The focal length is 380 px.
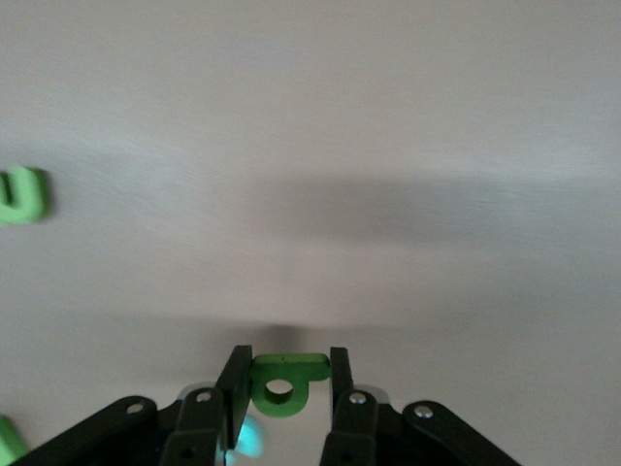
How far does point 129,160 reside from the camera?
0.547 ft

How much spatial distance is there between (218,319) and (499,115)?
0.159 metres

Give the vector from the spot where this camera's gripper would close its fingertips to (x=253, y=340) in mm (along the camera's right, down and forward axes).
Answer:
(-18, -13, 14)

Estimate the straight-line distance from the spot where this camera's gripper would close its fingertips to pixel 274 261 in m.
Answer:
0.053

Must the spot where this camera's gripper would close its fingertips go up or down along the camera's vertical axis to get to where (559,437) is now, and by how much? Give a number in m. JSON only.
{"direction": "down", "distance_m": 0.039}

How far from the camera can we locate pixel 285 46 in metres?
0.162

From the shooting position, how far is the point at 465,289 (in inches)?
7.02

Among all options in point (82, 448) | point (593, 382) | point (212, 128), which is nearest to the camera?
point (82, 448)

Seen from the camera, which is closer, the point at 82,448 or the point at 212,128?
the point at 82,448

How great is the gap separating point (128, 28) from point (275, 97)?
6.9cm

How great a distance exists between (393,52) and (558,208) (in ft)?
0.343

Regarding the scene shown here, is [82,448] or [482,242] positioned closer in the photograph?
[82,448]

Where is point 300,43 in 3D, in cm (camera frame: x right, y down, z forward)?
(-0.6, -8.4, 16.2)

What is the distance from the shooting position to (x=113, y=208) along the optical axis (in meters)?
0.169

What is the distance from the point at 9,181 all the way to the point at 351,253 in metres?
0.153

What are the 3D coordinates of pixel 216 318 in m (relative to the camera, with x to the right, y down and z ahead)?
(-0.046, 0.038, 0.177)

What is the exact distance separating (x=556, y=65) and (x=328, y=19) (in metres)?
0.104

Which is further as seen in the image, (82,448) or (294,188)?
(294,188)

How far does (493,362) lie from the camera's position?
18.3 centimetres

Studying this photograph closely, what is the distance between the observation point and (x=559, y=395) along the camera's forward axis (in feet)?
0.612

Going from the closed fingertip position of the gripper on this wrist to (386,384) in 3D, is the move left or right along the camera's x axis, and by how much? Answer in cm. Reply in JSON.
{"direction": "right", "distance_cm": 4.6}

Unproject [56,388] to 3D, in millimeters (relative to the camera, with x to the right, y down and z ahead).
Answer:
(-123, 73, 179)

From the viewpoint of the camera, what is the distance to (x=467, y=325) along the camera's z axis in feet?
0.592

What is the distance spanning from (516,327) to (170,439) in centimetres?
16.1

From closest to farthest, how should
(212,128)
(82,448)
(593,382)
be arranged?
1. (82,448)
2. (212,128)
3. (593,382)

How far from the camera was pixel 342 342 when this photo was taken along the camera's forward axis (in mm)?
180

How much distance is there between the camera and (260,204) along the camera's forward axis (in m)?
0.171
